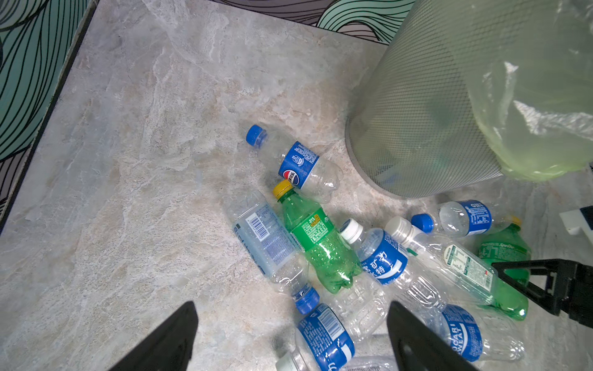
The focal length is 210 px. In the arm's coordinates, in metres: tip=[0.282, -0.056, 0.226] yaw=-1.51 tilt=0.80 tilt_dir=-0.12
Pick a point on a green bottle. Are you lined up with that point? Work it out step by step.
Green bottle: at (330, 255)
Spot straight below the gripper: (262, 279)
Gap right in the picture ≈ 0.084 m
Gap up in the picture ≈ 0.028 m
Picture right, in the arm's axes = (cos(yaw), sin(yaw)) = (cos(-1.51), sin(-1.51)) = (0.061, -0.998)
Picture up, in the arm's axes = (-sin(yaw), cos(yaw)) = (0.998, 0.061)
Move = gap right × picture right + gap up × picture up = 0.084 × (0.061, -0.998) + 0.028 × (0.998, 0.061) = (0.033, -0.082) m
New position = tip + move = (0.282, -0.056) + (0.033, -0.082) = (0.315, -0.138) m
Distance to move = √(0.033² + (-0.082)²) = 0.088 m
Lined up (within 0.02 m)? 0.088 ≥ 0.02, so no
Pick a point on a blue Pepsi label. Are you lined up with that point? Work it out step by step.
Blue Pepsi label: at (301, 159)
Spot straight below the gripper: (262, 279)
Gap right in the picture ≈ 0.046 m
Gap up in the picture ≈ 0.151 m
Picture right, in the arm's axes = (cos(yaw), sin(yaw)) = (cos(-1.51), sin(-1.51)) = (0.061, -0.998)
Picture up, in the arm's axes = (-sin(yaw), cos(yaw)) = (0.998, 0.061)
Move = gap right × picture right + gap up × picture up = 0.046 × (0.061, -0.998) + 0.151 × (0.998, 0.061) = (0.154, -0.037) m
New position = tip + move = (0.282, -0.056) + (0.154, -0.037) = (0.436, -0.093) m
Distance to move = √(0.154² + (-0.037)²) = 0.158 m
Lined up (within 0.02 m)? 0.158 ≥ 0.02, so no
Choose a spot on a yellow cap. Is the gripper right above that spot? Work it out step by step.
Yellow cap: at (285, 186)
Spot straight below the gripper: (262, 279)
Gap right in the picture ≈ 0.025 m
Gap up in the picture ≈ 0.117 m
Picture right, in the arm's axes = (cos(yaw), sin(yaw)) = (cos(-1.51), sin(-1.51)) = (0.061, -0.998)
Picture up, in the arm's axes = (-sin(yaw), cos(yaw)) = (0.998, 0.061)
Move = gap right × picture right + gap up × picture up = 0.025 × (0.061, -0.998) + 0.117 × (0.998, 0.061) = (0.118, -0.018) m
New position = tip + move = (0.282, -0.056) + (0.118, -0.018) = (0.400, -0.074) m
Distance to move = √(0.118² + (-0.018)²) = 0.119 m
Lined up (within 0.02 m)? 0.119 ≥ 0.02, so no
